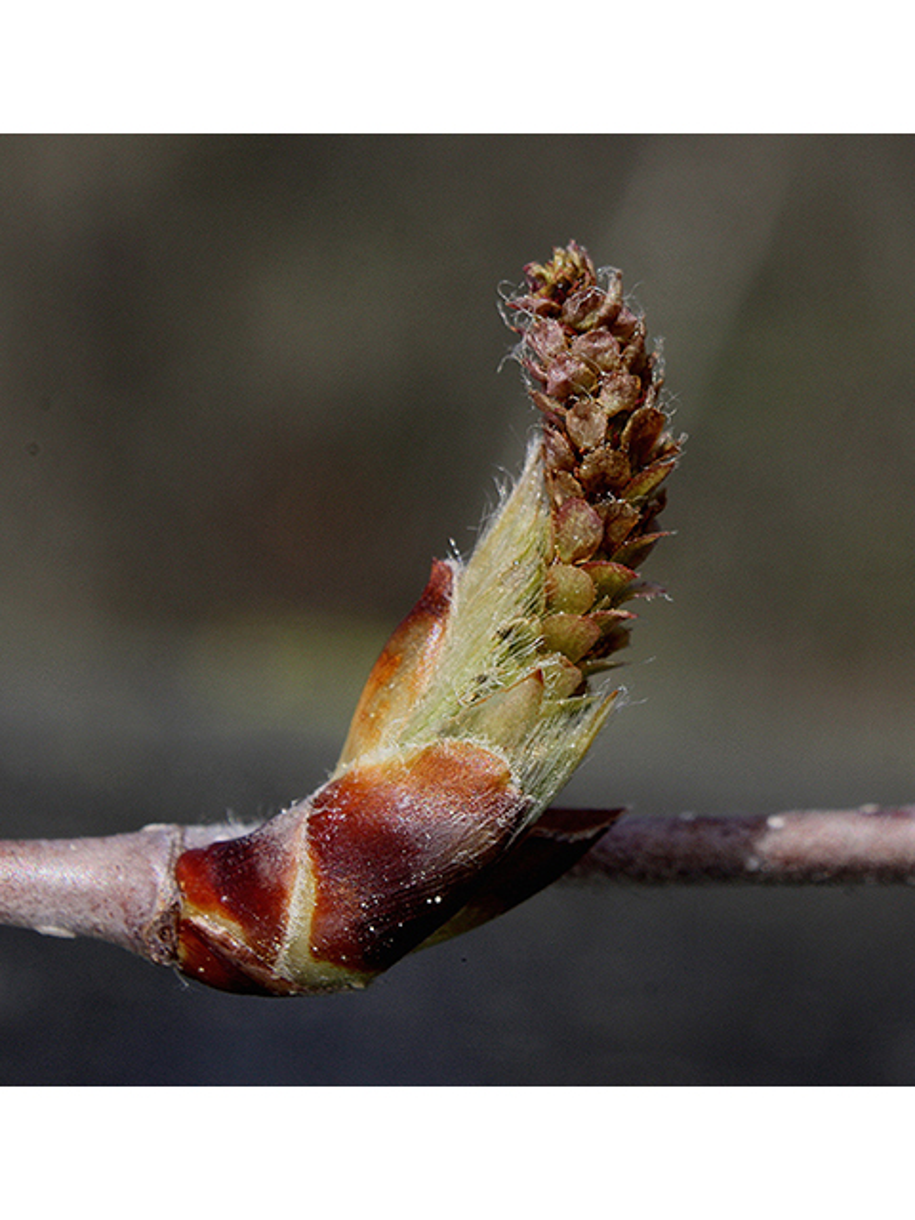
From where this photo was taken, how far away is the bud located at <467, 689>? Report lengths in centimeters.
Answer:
It's roughly 3.7cm from the lens.
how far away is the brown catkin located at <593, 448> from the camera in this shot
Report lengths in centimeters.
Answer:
It's about 3.4cm away.
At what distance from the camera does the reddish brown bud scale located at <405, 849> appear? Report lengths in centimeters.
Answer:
3.6cm or so.
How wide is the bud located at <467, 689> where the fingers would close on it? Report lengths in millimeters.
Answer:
It measures about 6mm.
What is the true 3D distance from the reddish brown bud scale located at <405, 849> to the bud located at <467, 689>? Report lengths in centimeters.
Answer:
~0.4cm
